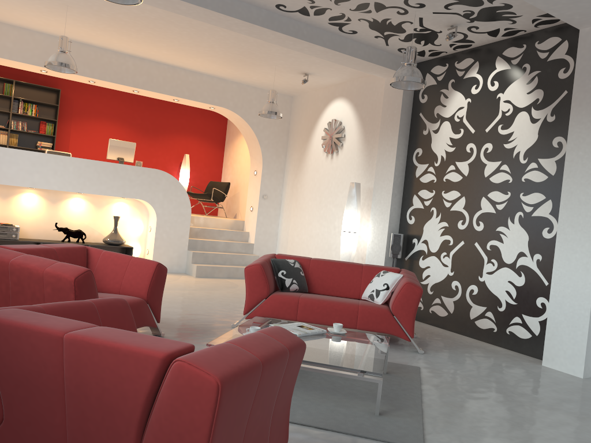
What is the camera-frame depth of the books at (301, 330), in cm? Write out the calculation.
Edge pixels: (270, 325), (326, 331)
Real size across the line of sight ≈ 44.3 cm
Size in the image = √((326 - 270)² + (331 - 325)²) = 56 px
Focal length ≈ 510 px
Depth = focal length · real size / size in the image = 510 · 44.3 / 56 = 403.4 cm
